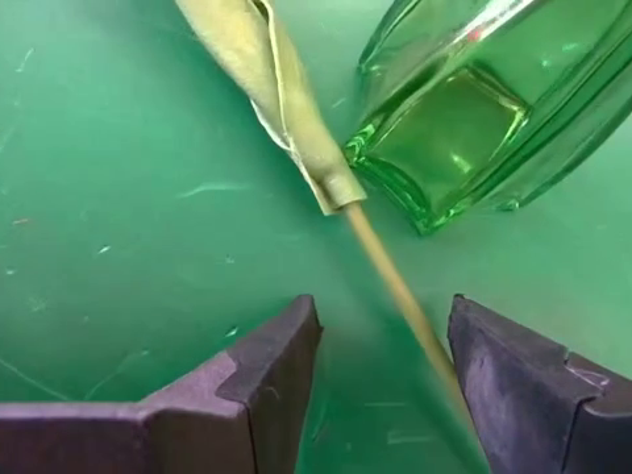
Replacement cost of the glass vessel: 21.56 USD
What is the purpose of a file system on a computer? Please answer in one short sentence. A file system organises how data is stored on and retrieved from a storage device.
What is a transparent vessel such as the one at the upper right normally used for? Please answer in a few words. Holding liquids or flowers
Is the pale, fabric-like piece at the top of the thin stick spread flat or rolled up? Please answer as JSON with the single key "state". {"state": "rolled up"}
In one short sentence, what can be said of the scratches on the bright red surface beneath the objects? The surface is green rather than red, and it bears scattered pale scratches.
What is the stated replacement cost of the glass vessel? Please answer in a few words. 21.56 USD
